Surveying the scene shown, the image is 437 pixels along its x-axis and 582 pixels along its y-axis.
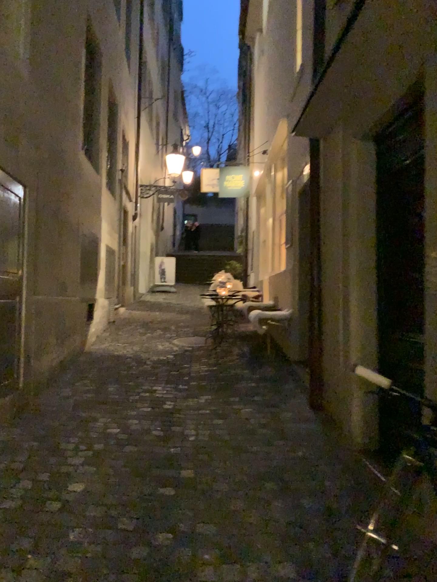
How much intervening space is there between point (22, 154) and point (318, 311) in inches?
106

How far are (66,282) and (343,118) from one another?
3023mm

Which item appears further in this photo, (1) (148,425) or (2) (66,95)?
(2) (66,95)

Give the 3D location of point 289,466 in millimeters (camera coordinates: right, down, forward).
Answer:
(434, 1103, 2932)

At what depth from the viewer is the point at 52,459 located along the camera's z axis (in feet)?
9.43

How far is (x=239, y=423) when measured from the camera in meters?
3.67

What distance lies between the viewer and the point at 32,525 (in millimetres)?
2207

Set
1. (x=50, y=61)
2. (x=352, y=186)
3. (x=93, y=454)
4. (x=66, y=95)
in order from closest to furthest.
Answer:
(x=93, y=454)
(x=352, y=186)
(x=50, y=61)
(x=66, y=95)

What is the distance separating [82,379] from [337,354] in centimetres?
238

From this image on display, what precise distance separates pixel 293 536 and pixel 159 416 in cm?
176

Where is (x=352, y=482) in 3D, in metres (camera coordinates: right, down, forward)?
(0.76, 1.11, 2.72)

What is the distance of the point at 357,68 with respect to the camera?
9.10ft

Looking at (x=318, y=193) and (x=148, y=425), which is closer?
(x=148, y=425)

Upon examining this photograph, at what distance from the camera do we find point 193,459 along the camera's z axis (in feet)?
9.88

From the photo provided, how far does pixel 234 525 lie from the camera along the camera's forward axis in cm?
230

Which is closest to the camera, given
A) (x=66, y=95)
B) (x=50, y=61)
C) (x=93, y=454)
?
(x=93, y=454)

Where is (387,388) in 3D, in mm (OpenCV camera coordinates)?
(562, 346, 1603)

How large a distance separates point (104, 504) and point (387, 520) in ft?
4.51

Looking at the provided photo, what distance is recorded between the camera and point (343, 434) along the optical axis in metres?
3.40

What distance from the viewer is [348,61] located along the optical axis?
2.74 metres

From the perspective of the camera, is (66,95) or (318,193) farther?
(66,95)

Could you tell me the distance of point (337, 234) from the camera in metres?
3.77

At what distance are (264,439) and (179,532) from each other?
4.03ft
